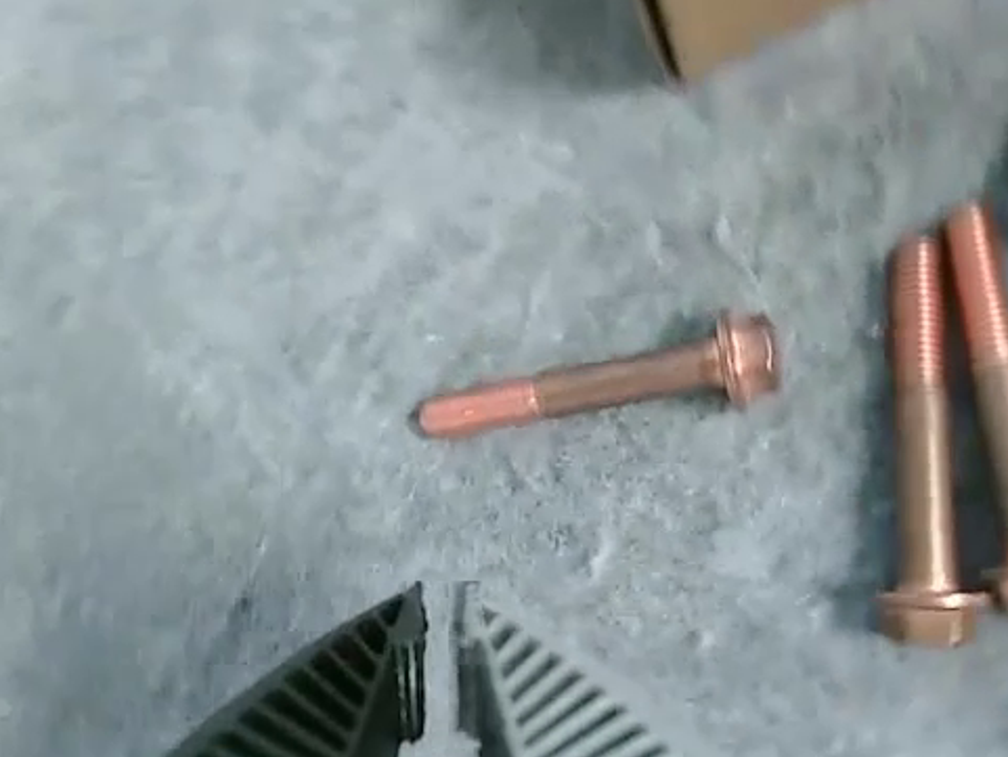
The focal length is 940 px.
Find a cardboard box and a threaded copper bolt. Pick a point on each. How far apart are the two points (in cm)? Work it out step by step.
Cardboard box: pixel (707, 11), depth ≈ 16.9 cm
Threaded copper bolt: pixel (736, 359), depth ≈ 18.3 cm
Offset in the image plane ≈ 6.1 cm
Depth offset = 18.3 − 16.9 = 1.4 cm
Straight-line distance = √(offset in the image plane² + depth offset²) = √(6.1² + 1.4²) = 6.3 cm
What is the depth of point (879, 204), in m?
0.18
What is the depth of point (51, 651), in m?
0.26
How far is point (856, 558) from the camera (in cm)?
18.4
